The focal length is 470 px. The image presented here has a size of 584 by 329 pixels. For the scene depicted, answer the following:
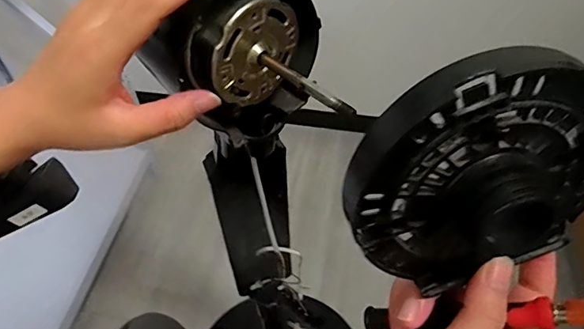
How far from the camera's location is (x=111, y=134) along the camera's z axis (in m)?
0.270

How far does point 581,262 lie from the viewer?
44.35 inches

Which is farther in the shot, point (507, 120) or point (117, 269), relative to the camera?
point (117, 269)

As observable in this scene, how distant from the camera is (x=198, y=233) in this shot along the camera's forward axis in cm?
135.9

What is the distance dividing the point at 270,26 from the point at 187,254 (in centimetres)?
111.7

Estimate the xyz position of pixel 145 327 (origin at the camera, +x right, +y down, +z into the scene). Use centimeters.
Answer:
(-21.1, 23.4, 66.1)

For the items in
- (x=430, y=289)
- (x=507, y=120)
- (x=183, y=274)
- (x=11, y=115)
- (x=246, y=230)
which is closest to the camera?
(x=507, y=120)

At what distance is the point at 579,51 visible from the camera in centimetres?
123.5

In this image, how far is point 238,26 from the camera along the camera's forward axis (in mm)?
298

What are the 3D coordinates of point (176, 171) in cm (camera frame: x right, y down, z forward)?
(-35.5, 2.1, 142.8)

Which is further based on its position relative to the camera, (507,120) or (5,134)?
(5,134)

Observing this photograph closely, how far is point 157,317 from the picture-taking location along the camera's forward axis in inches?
26.76

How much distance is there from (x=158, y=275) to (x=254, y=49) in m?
1.146

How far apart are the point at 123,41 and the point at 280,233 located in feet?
1.454

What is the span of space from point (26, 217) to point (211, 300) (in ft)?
3.283

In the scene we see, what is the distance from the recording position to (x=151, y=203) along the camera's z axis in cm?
141.1

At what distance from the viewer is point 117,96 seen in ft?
0.883

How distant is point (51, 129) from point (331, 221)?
1190mm

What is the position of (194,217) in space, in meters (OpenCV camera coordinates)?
(-0.291, 0.158, 1.377)

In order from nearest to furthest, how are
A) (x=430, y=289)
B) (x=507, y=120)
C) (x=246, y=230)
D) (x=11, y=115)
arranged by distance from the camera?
(x=507, y=120) < (x=430, y=289) < (x=11, y=115) < (x=246, y=230)

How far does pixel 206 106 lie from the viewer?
0.276 meters

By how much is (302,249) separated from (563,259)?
69.8cm

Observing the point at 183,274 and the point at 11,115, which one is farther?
the point at 183,274
